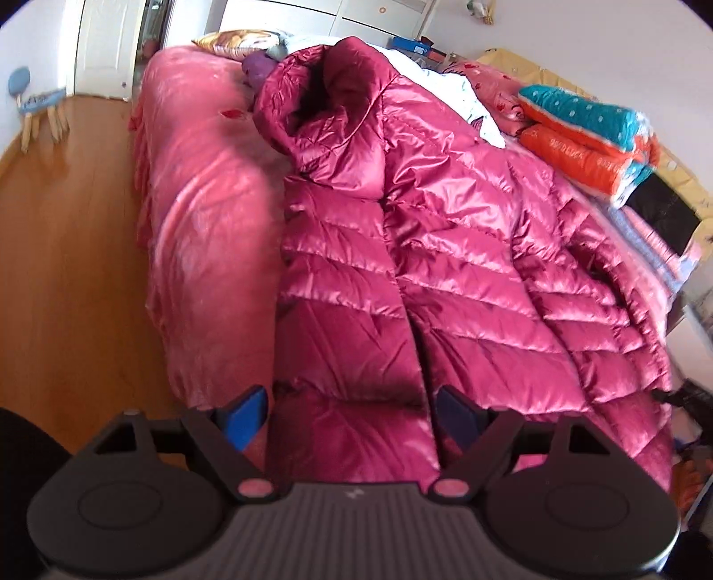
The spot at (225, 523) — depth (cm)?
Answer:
Along the camera's viewing axis, the spot at (225, 523) is 4.8 cm out.
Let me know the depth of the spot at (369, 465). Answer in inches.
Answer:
The estimated depth of the spot at (369, 465) from the camera is 5.1 in.
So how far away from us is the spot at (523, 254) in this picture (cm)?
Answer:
Along the camera's viewing axis, the spot at (523, 254) is 32.5 cm out.
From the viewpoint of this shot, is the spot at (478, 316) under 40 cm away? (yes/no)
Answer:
yes
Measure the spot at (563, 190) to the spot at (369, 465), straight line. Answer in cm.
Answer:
The 3D distance between the spot at (563, 190) and the spot at (369, 465) comes to 54.5 cm.
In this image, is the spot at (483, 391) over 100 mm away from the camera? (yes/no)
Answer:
yes
